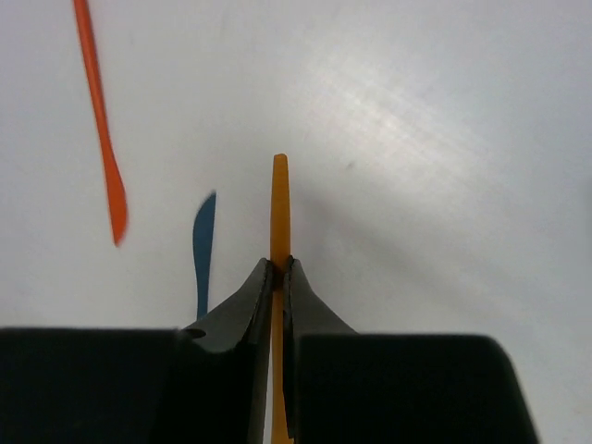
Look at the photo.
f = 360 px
Estimate the distance from the camera to the spot at x=427, y=243.
=> 9.1 inches
Which has the larger distance to the camera, the spot at x=134, y=131 or the spot at x=530, y=16?
=> the spot at x=134, y=131
is the spot at x=341, y=81 further away than 7 inches from cam
Reply YES or NO.
=> YES
Quick sanity check: the spot at x=460, y=332 more than 7 inches out from the camera? Reply YES or NO.
=> YES
Depth to the spot at x=216, y=234, please.
=> 9.9 inches
Please estimate how far the spot at x=530, y=16 lies from the spot at x=456, y=329.
=> 7.6 inches
Where along the depth axis is the spot at x=456, y=329, counting from the camera?
=> 9.4 inches
